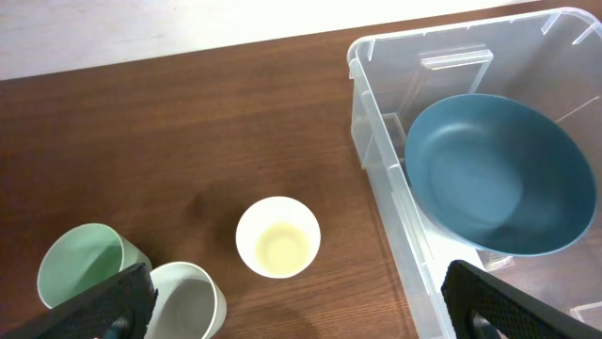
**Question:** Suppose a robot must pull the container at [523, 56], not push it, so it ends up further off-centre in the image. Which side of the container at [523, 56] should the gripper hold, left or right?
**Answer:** Right.

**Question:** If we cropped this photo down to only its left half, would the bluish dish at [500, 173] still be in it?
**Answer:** No.

